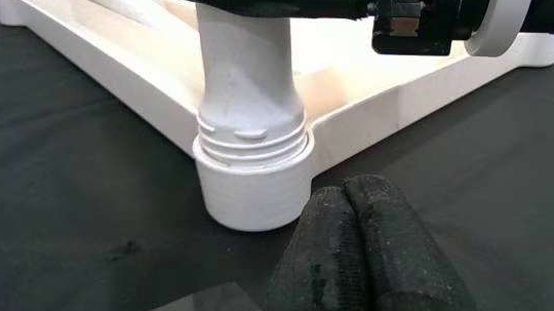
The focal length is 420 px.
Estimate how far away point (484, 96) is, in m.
0.339
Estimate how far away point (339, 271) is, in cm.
6.4
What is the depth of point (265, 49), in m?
0.161
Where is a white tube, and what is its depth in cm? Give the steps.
Position in the image: (252, 148)
Endpoints: (198, 117), (304, 117)
Size in the image = 304 - 198 = 106 px
Real size ~ 4.6 cm
Depth = focal length * real size / size in the image = 420 * 4.6 / 106 = 18.2 cm
